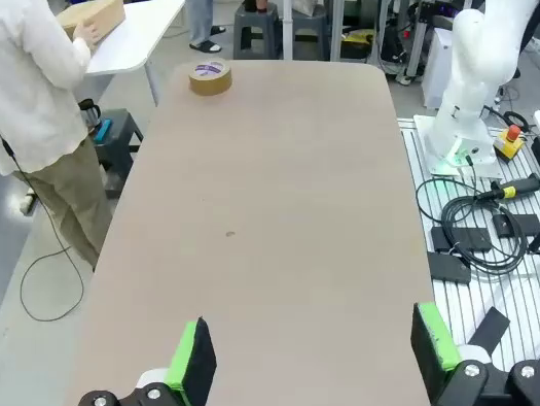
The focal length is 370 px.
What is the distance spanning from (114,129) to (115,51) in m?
0.553

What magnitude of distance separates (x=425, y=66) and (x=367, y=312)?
7.786 feet

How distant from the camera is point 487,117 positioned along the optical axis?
2178 millimetres

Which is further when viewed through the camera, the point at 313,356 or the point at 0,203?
the point at 0,203

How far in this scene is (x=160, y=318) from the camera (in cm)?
57.2

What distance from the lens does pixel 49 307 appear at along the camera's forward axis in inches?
59.82

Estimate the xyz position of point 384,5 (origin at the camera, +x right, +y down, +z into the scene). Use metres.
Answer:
(0.723, -1.262, 2.076)

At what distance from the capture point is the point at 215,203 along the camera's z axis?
713 millimetres

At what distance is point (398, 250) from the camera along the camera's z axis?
63.6 cm

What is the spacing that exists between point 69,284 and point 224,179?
129.7 centimetres

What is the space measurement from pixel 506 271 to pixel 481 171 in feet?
1.042

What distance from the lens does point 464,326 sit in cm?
68.5

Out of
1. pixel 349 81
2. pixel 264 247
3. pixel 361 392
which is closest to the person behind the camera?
pixel 361 392

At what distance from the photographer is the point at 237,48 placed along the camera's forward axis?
8.513 ft

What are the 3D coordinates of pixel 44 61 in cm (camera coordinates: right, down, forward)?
(-54.9, -34.6, 74.7)

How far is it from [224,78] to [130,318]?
2.045 feet

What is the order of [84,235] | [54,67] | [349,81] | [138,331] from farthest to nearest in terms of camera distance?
[84,235] > [349,81] > [54,67] > [138,331]

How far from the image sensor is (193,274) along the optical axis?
0.621 m

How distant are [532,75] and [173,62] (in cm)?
313.3

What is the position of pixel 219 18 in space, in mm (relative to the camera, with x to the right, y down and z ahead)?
(-480, -1745, 3211)

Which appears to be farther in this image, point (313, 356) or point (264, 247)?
point (264, 247)

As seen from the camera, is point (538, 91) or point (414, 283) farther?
point (538, 91)

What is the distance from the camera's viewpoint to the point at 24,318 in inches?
58.23
